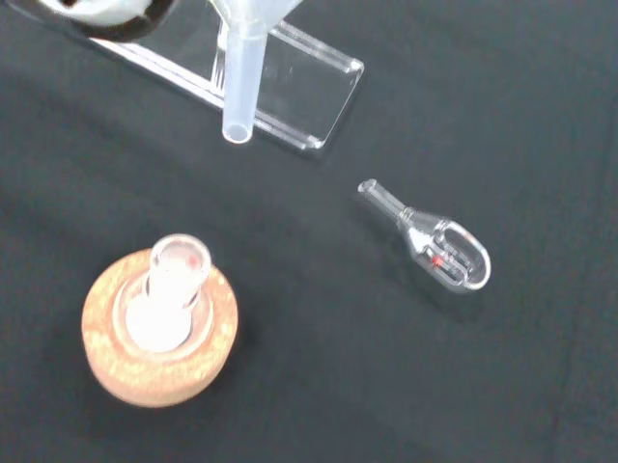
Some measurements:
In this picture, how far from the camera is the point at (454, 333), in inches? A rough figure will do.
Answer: around 15 inches
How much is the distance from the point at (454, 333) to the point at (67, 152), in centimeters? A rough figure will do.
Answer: around 27 centimeters
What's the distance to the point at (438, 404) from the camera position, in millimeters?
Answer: around 358 millimeters
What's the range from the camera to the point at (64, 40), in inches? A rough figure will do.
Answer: around 16 inches
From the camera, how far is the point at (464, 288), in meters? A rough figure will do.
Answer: around 0.39 meters
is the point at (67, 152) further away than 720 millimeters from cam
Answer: no
